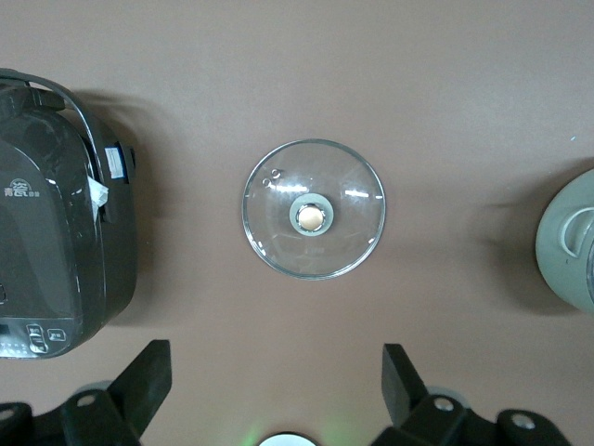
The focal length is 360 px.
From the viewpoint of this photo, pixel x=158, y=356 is 14 cm away.
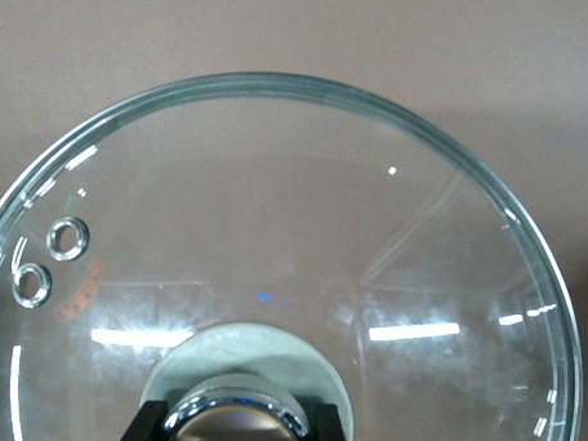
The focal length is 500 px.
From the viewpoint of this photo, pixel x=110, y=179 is 18 cm away.
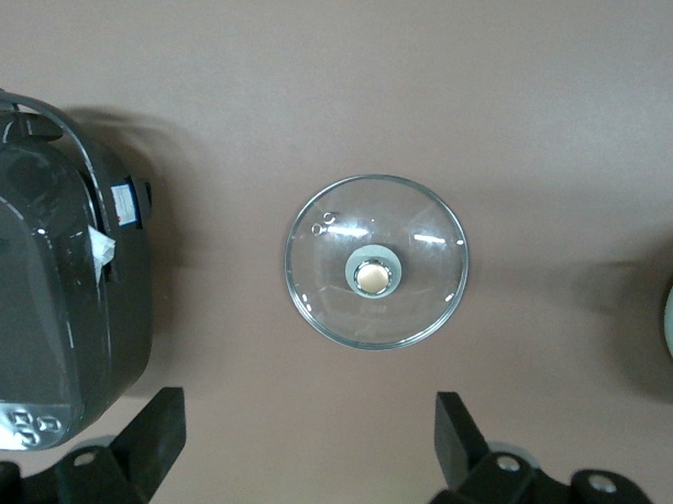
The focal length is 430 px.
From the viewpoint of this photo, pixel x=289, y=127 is 54 cm away.
